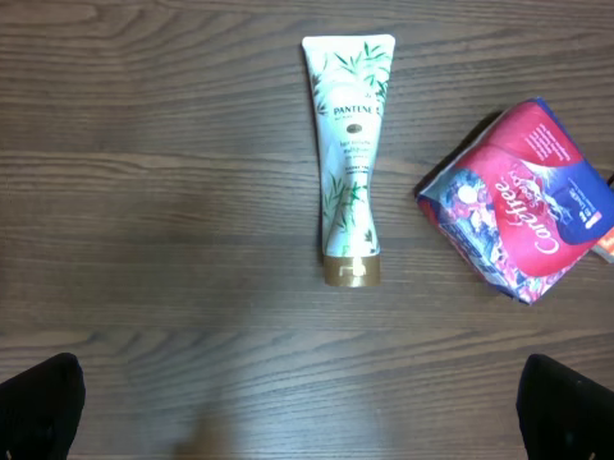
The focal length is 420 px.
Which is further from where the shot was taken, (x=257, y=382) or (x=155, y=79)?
(x=257, y=382)

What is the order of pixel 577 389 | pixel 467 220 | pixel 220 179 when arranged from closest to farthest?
1. pixel 577 389
2. pixel 467 220
3. pixel 220 179

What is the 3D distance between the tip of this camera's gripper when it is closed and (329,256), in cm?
25.7

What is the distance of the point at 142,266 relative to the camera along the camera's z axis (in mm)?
369

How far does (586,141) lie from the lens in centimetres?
40.1

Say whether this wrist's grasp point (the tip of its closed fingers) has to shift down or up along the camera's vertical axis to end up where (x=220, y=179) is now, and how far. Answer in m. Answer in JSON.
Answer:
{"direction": "up", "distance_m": 0.079}

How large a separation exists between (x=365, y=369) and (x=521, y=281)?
16.2 centimetres

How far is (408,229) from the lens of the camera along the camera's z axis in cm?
39.2

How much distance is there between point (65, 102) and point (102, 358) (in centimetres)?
23.0

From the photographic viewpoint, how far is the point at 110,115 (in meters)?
0.353

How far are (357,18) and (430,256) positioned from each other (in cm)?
22.5

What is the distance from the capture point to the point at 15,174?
1.147ft

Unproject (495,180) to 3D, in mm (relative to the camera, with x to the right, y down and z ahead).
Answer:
(150, -39, 334)

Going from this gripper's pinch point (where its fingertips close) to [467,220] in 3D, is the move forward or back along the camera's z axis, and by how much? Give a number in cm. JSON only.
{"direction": "forward", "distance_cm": 24.1}

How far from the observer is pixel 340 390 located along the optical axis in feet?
1.318

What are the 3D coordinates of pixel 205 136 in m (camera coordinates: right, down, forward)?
(-0.090, -0.083, 0.363)

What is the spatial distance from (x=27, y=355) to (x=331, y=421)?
291mm

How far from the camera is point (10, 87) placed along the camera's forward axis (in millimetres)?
342

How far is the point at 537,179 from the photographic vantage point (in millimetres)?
338

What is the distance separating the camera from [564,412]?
7.6 cm

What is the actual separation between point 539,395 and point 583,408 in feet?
0.035

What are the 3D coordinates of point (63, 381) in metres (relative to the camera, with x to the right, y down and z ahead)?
(-0.053, 0.033, 0.087)

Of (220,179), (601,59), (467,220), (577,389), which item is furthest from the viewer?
(601,59)

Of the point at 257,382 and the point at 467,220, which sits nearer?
the point at 467,220

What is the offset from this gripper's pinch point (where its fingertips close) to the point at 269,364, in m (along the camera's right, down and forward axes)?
(-0.032, 0.094, 0.296)

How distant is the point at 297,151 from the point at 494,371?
290mm

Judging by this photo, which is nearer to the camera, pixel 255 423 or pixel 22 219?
pixel 22 219
